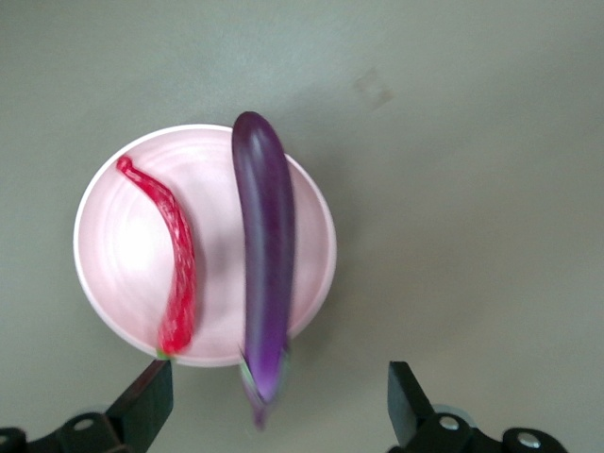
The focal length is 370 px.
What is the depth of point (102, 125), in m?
0.274
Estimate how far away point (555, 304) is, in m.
0.373
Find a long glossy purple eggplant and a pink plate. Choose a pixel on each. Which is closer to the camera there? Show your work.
Long glossy purple eggplant: at (262, 178), depth: about 23.2 cm
Pink plate: at (123, 245), depth: about 29.3 cm
Depths: 23.2 < 29.3
Closer to the camera: long glossy purple eggplant
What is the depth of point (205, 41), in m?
0.268
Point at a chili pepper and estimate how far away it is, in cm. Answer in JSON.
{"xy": [175, 334], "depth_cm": 29.0}
